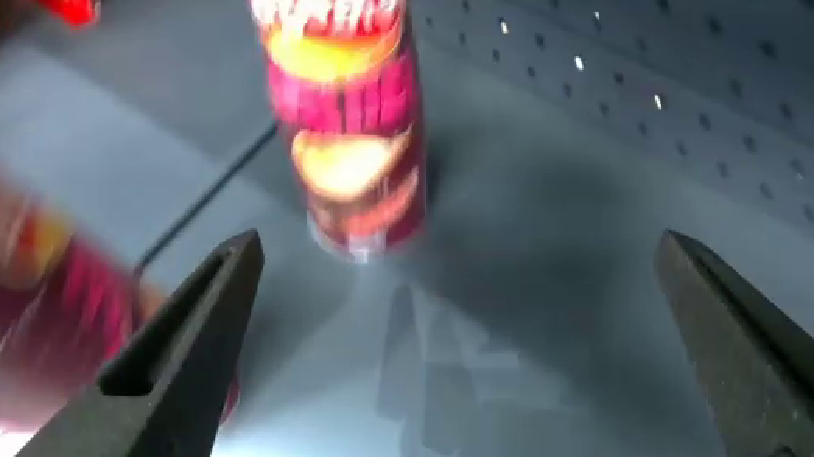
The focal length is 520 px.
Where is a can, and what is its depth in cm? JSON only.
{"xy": [336, 41], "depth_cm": 13.8}
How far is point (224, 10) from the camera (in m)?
0.352
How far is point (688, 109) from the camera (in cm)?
27.0
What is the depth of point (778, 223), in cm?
28.5
